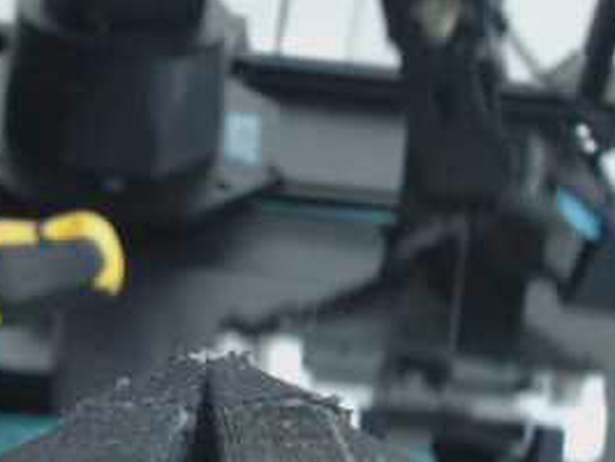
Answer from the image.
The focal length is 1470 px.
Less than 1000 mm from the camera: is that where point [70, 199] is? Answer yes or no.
Yes.
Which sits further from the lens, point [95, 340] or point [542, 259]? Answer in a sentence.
Of point [542, 259] and point [95, 340], the one farther from the camera is point [95, 340].
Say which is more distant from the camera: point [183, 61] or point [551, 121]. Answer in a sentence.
As for point [183, 61] and point [551, 121], the farther away is point [551, 121].
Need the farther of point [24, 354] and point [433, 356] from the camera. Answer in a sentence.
Comparing point [433, 356] and point [24, 354], the more distant object is point [24, 354].
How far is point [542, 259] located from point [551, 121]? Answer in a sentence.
The segment joining point [542, 259] and point [551, 121] has a length of 428 mm.
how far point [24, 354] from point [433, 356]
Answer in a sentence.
The straight-line distance between point [24, 354] and point [433, 356] is 192 mm.
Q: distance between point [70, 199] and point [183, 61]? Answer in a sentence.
The distance of point [70, 199] from point [183, 61] is about 87 mm.
